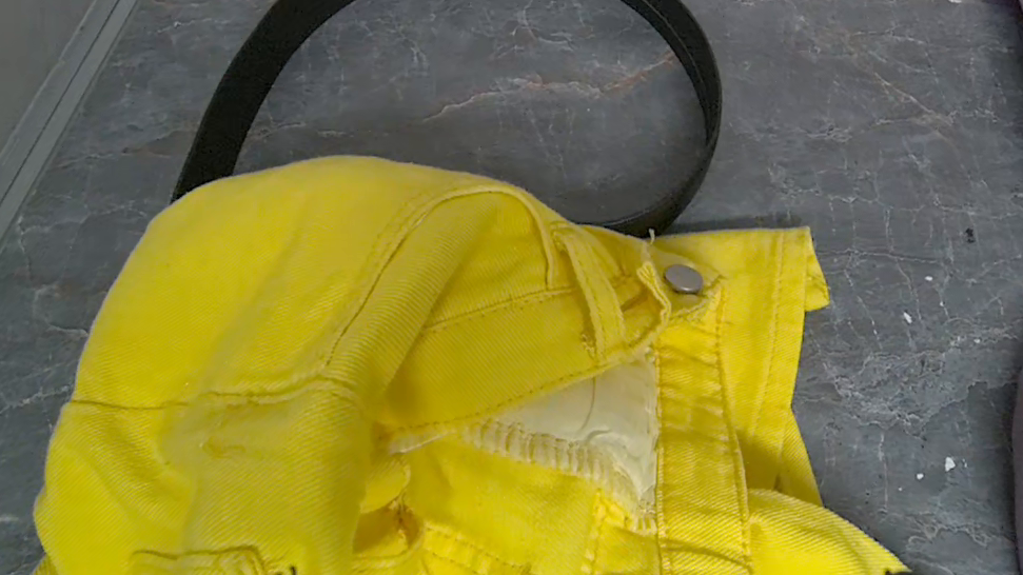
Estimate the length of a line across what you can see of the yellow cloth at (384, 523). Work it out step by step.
True size ≈ 29.3 cm
Edges: (37, 521), (848, 526)
Size in the image = √((848 − 37)² + (526 − 521)²) = 811 px
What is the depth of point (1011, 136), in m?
0.424
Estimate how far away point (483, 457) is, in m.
0.236
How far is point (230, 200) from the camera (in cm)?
26.6
